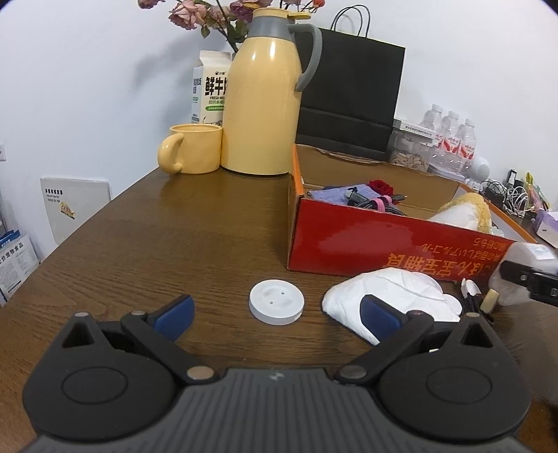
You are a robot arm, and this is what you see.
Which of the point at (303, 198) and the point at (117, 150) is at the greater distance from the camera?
The point at (117, 150).
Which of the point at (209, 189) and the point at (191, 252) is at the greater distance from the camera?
The point at (209, 189).
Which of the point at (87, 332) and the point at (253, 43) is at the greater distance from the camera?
The point at (253, 43).
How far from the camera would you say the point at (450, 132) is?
Around 580 mm.
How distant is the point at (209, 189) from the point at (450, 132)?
Around 663 mm.
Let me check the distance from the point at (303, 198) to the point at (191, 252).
Around 120 mm.
